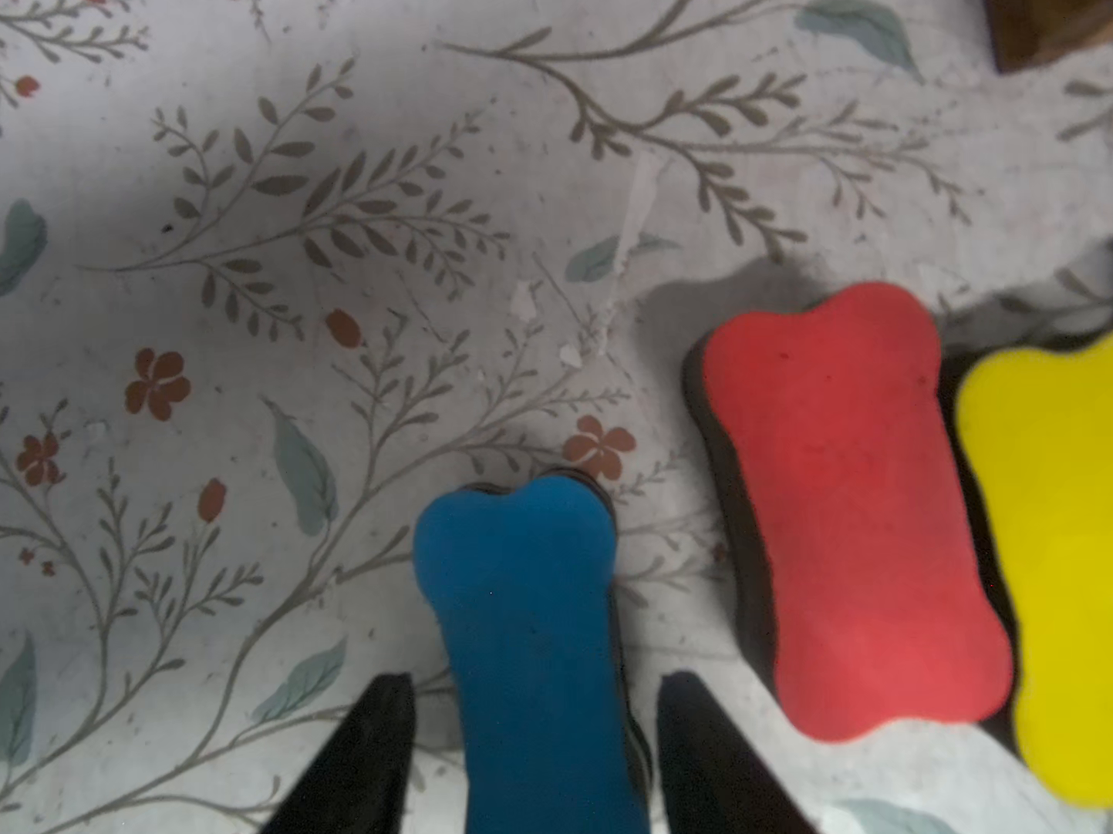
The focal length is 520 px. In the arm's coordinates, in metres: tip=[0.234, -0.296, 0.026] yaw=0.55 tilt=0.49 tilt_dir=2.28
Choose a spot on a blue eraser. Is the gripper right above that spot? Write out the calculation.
Blue eraser: at (521, 586)
Spot straight below the gripper: (527, 699)
Gap right in the image ≈ -0.001 m
Gap up in the image ≈ 0.022 m
Image right, in the arm's axes = (cos(yaw), sin(yaw)) = (cos(0.55), sin(0.55)) = (0.853, 0.523)
Image up, in the arm's axes = (-sin(yaw), cos(yaw)) = (-0.523, 0.853)
Move = gap right · image right + gap up · image up = -0.001 · (0.853, 0.523) + 0.022 · (-0.523, 0.853) = (-0.012, 0.018) m
Target = tip + move = (0.234, -0.296) + (-0.012, 0.018) = (0.222, -0.278) m
Length of the move = √((-0.012)² + 0.018²) = 0.022 m
Lined up (within 0.02 m)? 0.022 ≥ 0.02, so no
